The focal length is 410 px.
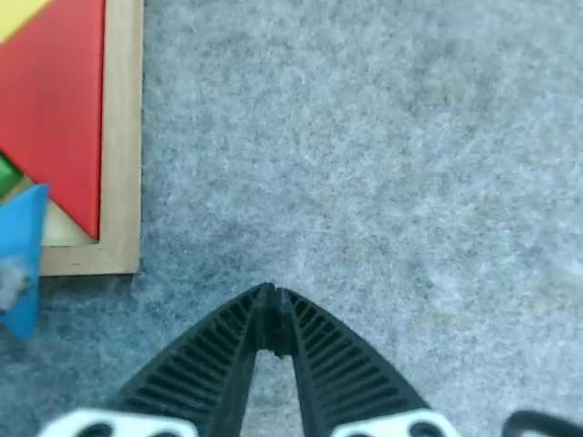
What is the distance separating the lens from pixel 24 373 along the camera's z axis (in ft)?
0.43

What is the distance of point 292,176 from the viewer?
14.3cm

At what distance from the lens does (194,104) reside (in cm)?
14.5

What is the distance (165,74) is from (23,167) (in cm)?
5.5

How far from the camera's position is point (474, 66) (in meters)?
0.15

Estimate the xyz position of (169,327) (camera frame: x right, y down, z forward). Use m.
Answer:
(-0.043, 0.035, 0.135)

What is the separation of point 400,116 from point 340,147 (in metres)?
0.02

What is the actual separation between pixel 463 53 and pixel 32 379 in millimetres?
184

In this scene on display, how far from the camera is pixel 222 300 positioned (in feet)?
0.45

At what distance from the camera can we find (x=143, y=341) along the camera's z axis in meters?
0.13

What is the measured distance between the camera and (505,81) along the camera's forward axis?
0.15 metres

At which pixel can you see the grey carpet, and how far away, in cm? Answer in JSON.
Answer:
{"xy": [364, 137], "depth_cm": 14.5}

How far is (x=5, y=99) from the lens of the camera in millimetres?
133

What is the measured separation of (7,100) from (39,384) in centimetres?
9.2

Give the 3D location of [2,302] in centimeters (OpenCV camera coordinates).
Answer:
(-8.0, 2.2, 10.9)
